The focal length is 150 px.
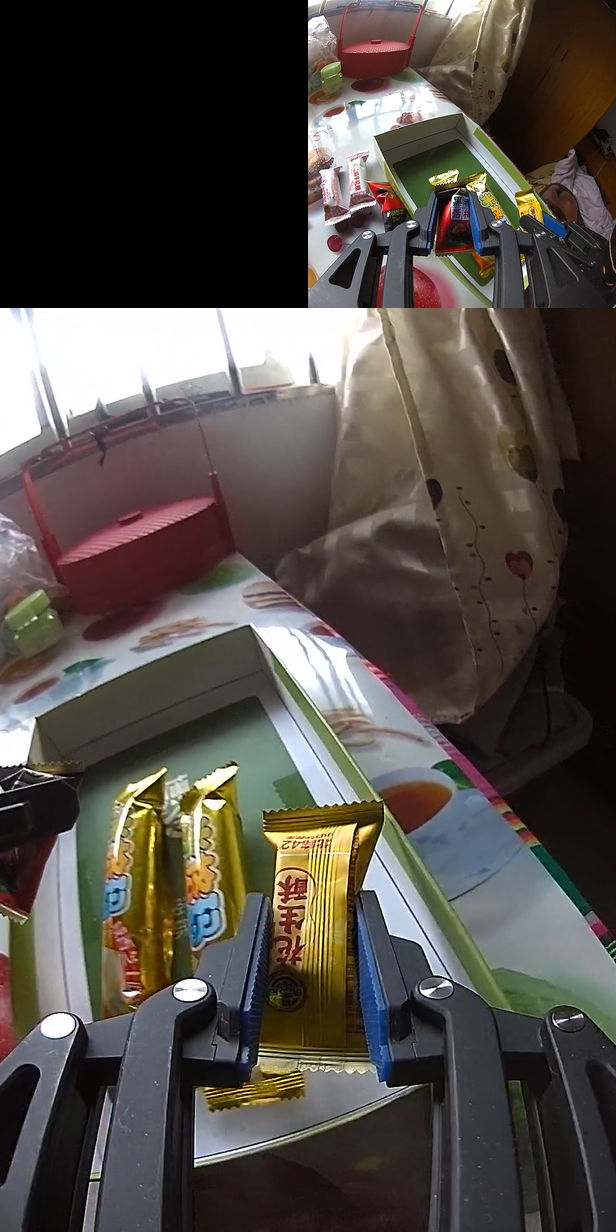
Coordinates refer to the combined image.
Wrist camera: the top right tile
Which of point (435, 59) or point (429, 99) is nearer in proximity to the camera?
point (429, 99)

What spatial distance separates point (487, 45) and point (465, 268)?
2.248ft

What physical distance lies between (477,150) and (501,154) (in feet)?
0.15

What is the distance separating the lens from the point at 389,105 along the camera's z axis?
238 mm

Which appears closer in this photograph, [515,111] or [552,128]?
[552,128]

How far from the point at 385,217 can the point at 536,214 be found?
169mm

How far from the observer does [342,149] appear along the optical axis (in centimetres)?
15.1

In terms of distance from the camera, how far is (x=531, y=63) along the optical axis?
62.8 cm

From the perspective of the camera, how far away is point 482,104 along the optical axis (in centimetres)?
60.8

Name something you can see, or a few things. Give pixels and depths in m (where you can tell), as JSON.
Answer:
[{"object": "red lidded basket", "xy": [374, 56], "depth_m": 0.241}, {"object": "plastic bag", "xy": [311, 45]}, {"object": "wooden cabinet", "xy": [571, 70]}, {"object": "green open box", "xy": [429, 140], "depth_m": 0.217}]

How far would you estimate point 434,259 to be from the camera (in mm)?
122

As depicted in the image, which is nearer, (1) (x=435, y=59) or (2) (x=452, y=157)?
(2) (x=452, y=157)

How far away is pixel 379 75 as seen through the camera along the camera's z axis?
0.945ft

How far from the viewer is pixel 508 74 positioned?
1.823 feet

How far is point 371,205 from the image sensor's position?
0.388 ft

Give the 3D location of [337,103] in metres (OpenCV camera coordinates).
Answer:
(-0.237, -0.102, 0.192)

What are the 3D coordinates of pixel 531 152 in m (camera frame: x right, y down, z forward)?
(0.465, -0.012, 0.890)

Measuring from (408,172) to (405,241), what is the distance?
12.0cm
